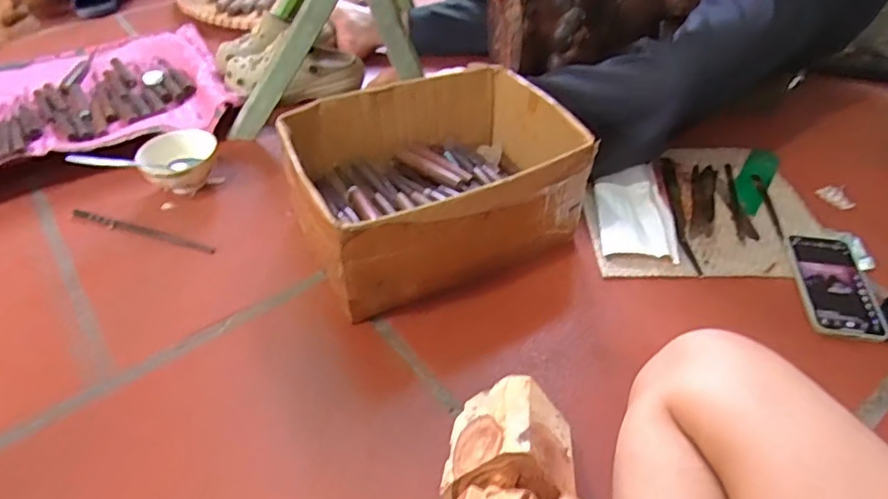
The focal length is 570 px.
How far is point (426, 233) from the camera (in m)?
0.67
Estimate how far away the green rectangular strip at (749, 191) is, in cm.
85.8
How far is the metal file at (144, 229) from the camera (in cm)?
80.0
